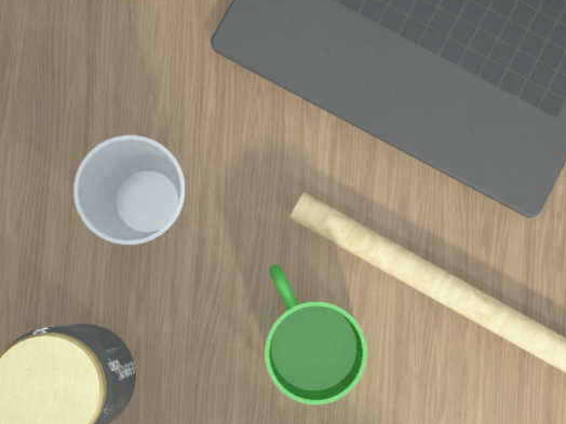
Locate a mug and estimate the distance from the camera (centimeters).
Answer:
(313, 349), 80.0 centimeters

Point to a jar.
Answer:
(59,385)

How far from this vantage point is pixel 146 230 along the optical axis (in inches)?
31.91

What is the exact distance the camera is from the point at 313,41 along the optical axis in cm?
81.5

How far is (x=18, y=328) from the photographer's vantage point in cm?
80.9

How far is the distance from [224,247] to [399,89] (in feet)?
0.646

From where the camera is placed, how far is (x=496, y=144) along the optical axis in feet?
2.641

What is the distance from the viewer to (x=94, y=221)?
2.419 ft

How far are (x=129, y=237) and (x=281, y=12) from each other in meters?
0.231

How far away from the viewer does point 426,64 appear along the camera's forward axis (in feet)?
2.663

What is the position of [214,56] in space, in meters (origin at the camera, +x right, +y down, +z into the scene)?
(-0.058, -0.131, 0.827)

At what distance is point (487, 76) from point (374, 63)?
9.6 centimetres

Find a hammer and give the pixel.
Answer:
[514,326]

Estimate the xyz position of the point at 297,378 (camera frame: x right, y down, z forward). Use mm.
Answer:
(12, 136, 798)

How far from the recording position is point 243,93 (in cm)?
82.4

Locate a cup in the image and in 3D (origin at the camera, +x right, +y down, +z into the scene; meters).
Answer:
(129, 190), at (-0.127, -0.018, 0.814)

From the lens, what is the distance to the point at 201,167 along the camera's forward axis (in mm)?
819

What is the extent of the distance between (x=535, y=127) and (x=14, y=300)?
0.453 metres
